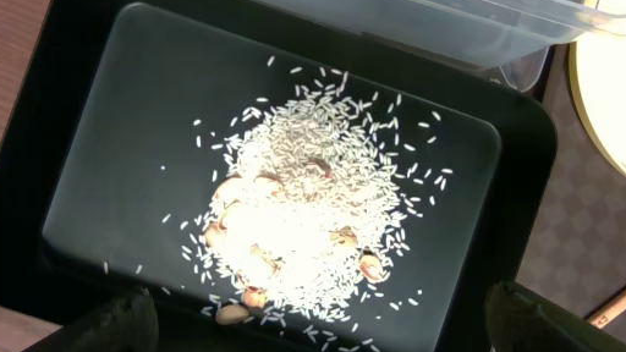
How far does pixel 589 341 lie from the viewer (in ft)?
0.211

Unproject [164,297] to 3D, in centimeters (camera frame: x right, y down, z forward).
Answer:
(-8.8, 7.2, 23.9)

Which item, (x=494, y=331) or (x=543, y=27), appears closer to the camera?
(x=494, y=331)

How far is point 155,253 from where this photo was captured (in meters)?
0.238

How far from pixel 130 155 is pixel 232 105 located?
0.068 metres

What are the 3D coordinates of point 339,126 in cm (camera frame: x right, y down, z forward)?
(1.6, -3.0, 23.9)

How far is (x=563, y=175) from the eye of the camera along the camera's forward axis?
0.243 meters

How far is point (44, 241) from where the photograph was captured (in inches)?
9.33

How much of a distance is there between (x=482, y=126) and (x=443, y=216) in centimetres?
6.0

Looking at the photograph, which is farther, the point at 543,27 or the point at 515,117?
the point at 515,117

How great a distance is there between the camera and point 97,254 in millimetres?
238

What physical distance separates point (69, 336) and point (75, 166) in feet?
0.648

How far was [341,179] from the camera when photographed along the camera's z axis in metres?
0.236

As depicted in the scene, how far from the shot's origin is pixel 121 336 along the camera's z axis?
0.266ft

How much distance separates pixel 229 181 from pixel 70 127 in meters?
0.098

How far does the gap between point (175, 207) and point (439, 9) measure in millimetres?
178

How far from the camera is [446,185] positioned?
0.791 feet

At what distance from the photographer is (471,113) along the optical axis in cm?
23.9

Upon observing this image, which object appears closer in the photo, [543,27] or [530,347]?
[530,347]

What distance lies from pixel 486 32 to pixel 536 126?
0.064 metres

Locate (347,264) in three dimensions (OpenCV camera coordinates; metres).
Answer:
(0.021, 0.053, 0.240)

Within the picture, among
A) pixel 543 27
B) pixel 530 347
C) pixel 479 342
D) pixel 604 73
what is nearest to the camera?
pixel 530 347

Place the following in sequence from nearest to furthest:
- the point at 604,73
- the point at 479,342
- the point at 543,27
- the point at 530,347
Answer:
1. the point at 530,347
2. the point at 543,27
3. the point at 479,342
4. the point at 604,73
